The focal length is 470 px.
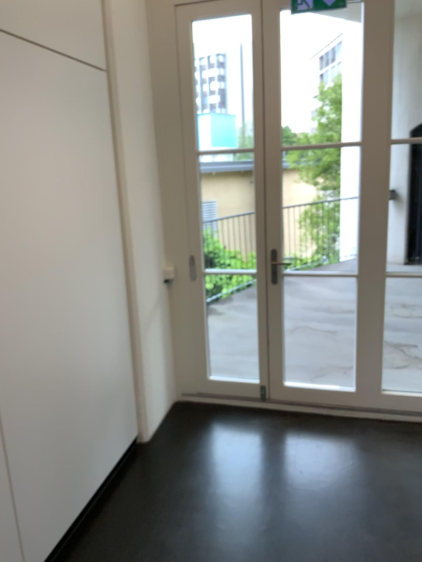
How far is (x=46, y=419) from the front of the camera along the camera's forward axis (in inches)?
77.4

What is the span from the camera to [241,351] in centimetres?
409

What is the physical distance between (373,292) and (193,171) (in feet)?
4.46

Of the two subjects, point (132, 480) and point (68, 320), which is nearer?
point (68, 320)

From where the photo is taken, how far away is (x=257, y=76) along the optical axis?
2799mm

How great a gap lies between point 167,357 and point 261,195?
1287 mm

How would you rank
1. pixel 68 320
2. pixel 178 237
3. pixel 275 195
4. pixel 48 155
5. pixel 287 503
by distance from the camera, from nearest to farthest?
pixel 48 155 → pixel 68 320 → pixel 287 503 → pixel 275 195 → pixel 178 237

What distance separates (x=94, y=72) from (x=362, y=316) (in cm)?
205

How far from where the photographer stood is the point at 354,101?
107 inches

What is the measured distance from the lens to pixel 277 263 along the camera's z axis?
305 cm

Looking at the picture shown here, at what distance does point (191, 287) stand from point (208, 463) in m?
1.13

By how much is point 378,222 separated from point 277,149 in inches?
29.3

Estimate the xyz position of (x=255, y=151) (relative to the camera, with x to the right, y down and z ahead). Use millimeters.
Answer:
(274, -753, 2895)

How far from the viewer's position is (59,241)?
2045 mm

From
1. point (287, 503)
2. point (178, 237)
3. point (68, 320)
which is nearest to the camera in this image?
point (68, 320)

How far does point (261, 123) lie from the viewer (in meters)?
2.84

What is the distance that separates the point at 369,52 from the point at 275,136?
672 mm

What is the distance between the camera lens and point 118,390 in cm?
265

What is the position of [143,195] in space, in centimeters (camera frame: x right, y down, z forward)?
(-41, -48, 289)

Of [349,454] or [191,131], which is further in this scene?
[191,131]

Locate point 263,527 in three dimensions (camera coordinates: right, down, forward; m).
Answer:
(0.25, 1.16, 2.18)

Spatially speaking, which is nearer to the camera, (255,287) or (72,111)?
(72,111)

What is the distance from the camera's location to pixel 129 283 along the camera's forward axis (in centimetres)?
274
